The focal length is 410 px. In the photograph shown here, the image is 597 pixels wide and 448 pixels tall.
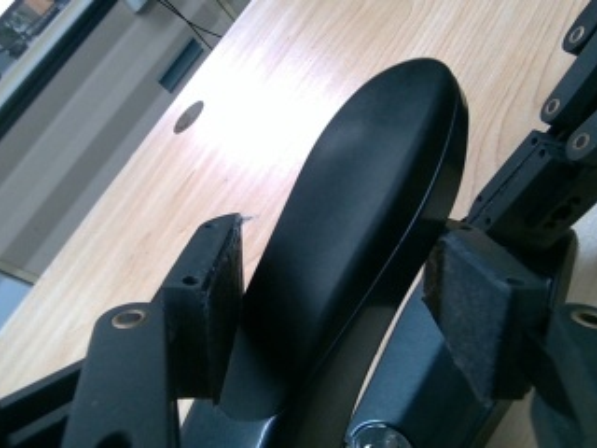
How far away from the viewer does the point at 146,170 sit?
46.8cm

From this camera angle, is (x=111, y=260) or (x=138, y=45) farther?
(x=138, y=45)

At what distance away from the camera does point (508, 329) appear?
6.9cm

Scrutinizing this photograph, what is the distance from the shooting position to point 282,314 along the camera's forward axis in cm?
8.6

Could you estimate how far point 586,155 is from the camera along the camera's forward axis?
10.7 cm

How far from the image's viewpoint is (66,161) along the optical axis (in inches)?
53.28

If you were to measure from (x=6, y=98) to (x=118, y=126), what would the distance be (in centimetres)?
47.3

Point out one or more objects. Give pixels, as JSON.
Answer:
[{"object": "black rear-view mirror", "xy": [364, 224]}]

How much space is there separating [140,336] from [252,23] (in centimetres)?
53.5

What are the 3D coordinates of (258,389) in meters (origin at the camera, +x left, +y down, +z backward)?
(0.008, 0.034, -0.083)

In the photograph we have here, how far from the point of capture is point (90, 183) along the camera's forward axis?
1427mm

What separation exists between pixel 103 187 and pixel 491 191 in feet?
5.043

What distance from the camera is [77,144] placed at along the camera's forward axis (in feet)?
4.485

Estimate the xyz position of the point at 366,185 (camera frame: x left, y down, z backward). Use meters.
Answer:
(-0.014, -0.008, -0.083)

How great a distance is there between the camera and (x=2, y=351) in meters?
0.439

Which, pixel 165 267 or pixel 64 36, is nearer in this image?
pixel 165 267

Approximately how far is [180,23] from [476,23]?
1.472 metres

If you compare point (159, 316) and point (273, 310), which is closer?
point (159, 316)
